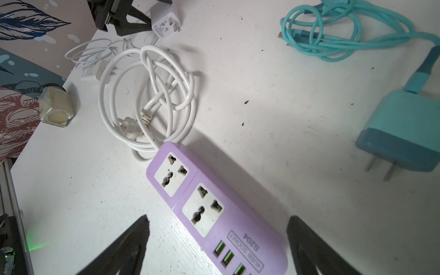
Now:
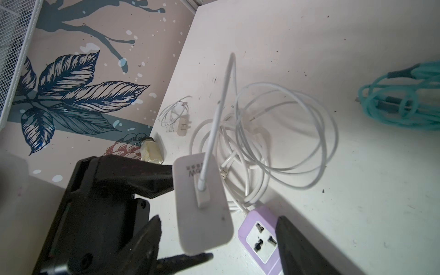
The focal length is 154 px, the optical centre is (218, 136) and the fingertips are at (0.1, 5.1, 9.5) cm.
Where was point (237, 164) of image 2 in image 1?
[163, 108]
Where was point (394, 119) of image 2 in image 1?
[305, 45]
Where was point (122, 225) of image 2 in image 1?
out of view
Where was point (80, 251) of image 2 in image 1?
out of view
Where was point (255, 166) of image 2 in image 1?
[181, 106]
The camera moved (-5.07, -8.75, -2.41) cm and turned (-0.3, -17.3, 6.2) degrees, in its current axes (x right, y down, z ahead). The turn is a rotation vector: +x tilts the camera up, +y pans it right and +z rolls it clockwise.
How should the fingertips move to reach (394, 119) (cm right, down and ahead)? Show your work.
In image 1: (305, 45)
Lens distortion: small
Without the rotation = (305, 45) rotated by (0.3, 17.3, -6.2) degrees = (367, 6)
Parallax in y = 6 - 119 = -113 px
Pixels from centre = 6 - 136 = -130 px
Depth = (focal length * move down - pixels from centre * move ahead) / parallax = (154 * (-8.75) - (-130) * (-2.41)) / (-113) = (-1347.5 - 313.3) / (-113) = -1660.8 / (-113) = 14.7 cm
Right of the camera ≈ 16.8 cm
Down from the camera ≈ -1.4 cm
Offset = (right, down, depth) - fingertips = (16.8, -1.4, 14.7) - (0.1, 5.1, 9.5) = (16.7, -6.5, 5.2) cm
Would the fingertips close on that exact spot? no
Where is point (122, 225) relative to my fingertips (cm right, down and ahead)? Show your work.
In image 1: out of view, so can't triangulate
Depth ≈ 13.3 cm
Right of the camera ≈ -8.3 cm
Down from the camera ≈ 7.2 cm
Offset = (right, down, depth) - fingertips = (-8.3, 7.2, 13.3) - (0.1, 5.1, 9.5) = (-8.4, 2.1, 3.8) cm
Would the fingertips close on that exact spot? no
